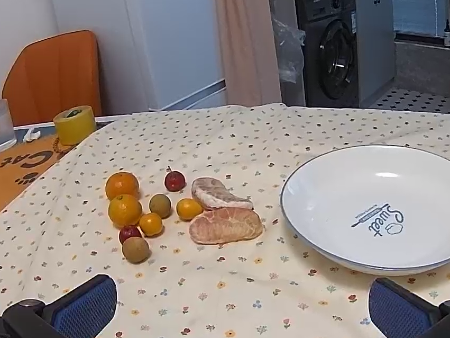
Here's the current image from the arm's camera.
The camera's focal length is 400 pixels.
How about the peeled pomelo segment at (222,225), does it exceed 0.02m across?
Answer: Yes.
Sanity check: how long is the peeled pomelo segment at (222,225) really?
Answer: Best guess, 0.073m.
